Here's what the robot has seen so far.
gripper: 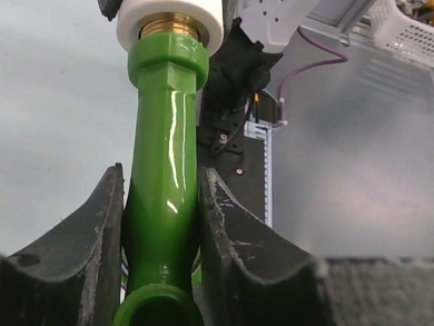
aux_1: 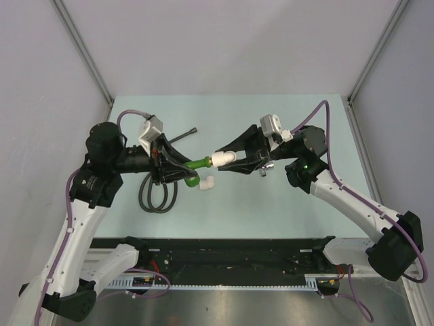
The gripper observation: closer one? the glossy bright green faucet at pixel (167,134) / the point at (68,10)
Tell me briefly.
The glossy bright green faucet at pixel (167,134), it seems.
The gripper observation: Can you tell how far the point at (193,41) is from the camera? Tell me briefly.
About 139mm from the camera.
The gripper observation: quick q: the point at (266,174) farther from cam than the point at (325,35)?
no
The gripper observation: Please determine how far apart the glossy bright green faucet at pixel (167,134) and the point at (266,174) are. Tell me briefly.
It's about 536mm.
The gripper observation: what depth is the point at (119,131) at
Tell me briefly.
Looks like 601mm.
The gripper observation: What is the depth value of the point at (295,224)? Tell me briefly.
About 630mm from the camera.
